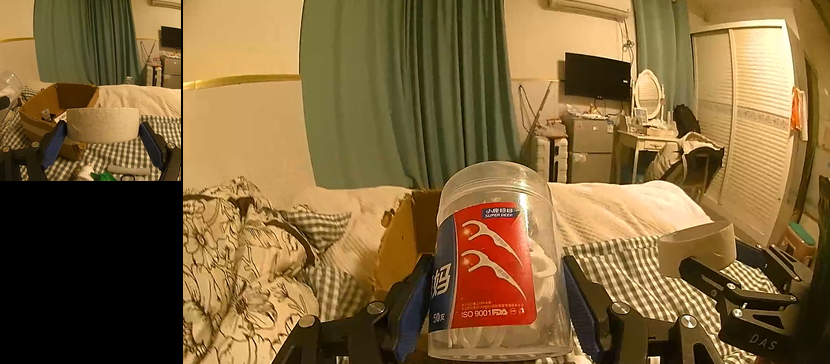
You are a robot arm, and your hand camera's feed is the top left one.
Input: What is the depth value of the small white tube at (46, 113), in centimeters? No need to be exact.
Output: 40 centimeters
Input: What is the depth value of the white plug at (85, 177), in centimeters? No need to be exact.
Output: 22 centimeters
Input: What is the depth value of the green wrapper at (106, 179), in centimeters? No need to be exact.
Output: 21 centimeters
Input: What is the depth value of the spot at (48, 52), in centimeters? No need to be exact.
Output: 121 centimeters
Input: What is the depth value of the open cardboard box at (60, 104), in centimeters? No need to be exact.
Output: 58 centimeters
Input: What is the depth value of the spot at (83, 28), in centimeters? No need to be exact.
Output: 194 centimeters
